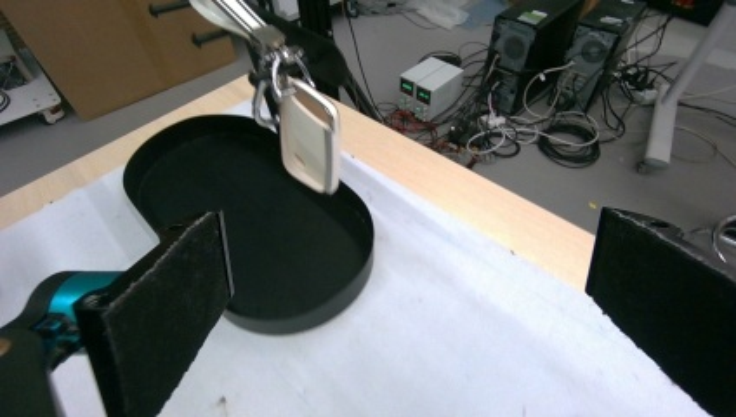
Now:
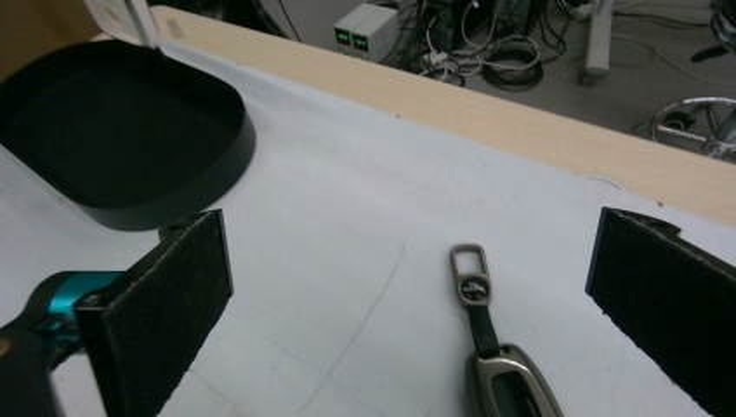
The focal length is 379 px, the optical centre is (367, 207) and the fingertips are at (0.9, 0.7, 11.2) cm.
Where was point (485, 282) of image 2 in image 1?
out of view
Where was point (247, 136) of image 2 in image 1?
[372, 253]
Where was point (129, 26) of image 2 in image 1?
[317, 169]
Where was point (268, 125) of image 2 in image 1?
[384, 236]
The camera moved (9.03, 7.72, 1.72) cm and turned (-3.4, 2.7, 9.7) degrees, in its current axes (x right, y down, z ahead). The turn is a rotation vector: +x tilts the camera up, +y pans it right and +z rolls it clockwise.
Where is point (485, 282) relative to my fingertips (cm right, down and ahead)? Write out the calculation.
Match in image 1: out of view, so can't triangulate
Depth ~ 21.9 cm
Right of the camera = (x - centre x) * depth / focal length = (485 - 367) * 21.9 / 379 = 6.8 cm
Down from the camera = (y - centre y) * depth / focal length = (282 - 207) * 21.9 / 379 = 4.3 cm
Offset = (right, down, depth) - fingertips = (6.8, 4.3, 21.9) - (0.9, 0.7, 11.2) = (5.9, 3.6, 10.7) cm
Between the fingers? no
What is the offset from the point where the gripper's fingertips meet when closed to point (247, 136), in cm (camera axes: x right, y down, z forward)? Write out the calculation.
Match in image 1: (372, 253)
Lens distortion: small
With the camera's turn undone = (372, 253) rotated by (3.4, -2.7, -9.7) degrees = (360, 230)
Parallax in x = 360 - 247 = 113 px
Pixels from centre = 360 - 367 = -7 px
Depth = (focal length * move right - pixels from centre * move ahead) / parallax = (379 * 9.03 - (-7) * 1.72) / 113 = (3422.37 - (-12.04)) / 113 = 3434.41 / 113 = 30.4 cm
Right of the camera = (x - centre x) * depth / focal length = (247 - 367) * 30.4 / 379 = -9.6 cm
Down from the camera = (y - centre y) * depth / focal length = (136 - 207) * 30.4 / 379 = -5.7 cm
Offset = (right, down, depth) - fingertips = (-9.6, -5.7, 30.4) - (0.9, 0.7, 11.2) = (-10.5, -6.4, 19.2) cm
Between the fingers? no
